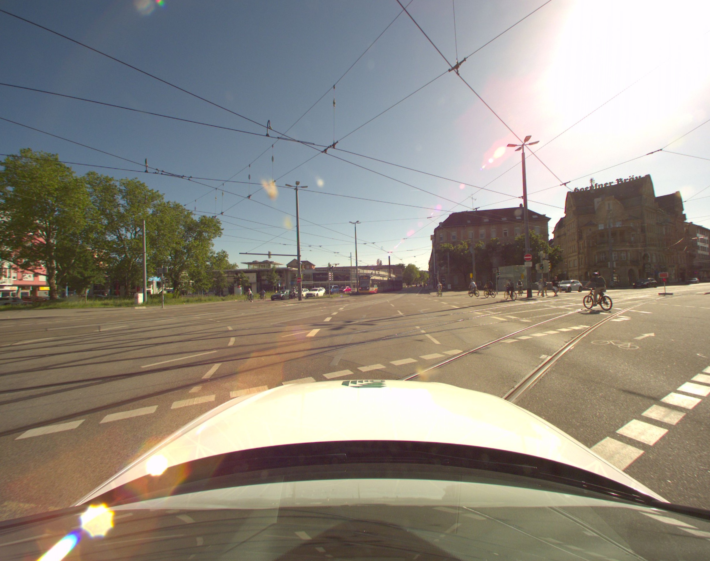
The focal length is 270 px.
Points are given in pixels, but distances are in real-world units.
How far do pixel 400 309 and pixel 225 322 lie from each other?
9.25 m

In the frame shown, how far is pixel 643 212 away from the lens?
6386 cm

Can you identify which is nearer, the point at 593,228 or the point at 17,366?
the point at 17,366

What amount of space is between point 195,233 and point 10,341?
161 ft

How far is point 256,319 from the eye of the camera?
13.1 m

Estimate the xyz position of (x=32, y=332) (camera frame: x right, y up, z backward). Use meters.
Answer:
(-13.70, -2.21, -11.11)

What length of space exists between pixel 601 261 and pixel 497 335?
71.2 metres

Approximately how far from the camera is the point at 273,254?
32274 millimetres

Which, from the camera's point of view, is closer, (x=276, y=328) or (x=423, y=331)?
(x=423, y=331)

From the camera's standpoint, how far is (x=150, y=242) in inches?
1613

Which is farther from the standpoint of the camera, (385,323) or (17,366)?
(385,323)

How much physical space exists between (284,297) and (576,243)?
81047 mm

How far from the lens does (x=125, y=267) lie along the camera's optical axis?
143ft

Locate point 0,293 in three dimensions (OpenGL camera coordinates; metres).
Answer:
(-59.44, -2.32, -43.88)

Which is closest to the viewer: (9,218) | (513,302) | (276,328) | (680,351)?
(680,351)

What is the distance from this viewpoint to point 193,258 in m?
50.7

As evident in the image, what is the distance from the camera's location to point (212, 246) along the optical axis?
5971cm

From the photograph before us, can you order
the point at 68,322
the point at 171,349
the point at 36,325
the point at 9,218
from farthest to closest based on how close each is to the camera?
the point at 9,218 > the point at 68,322 > the point at 36,325 > the point at 171,349

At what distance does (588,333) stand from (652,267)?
80.1 metres

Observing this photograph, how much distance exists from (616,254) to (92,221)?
92360mm

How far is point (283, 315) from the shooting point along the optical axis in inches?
577

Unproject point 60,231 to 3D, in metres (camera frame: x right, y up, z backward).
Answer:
(-44.26, 6.85, -39.24)

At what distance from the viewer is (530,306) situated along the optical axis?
15.0m
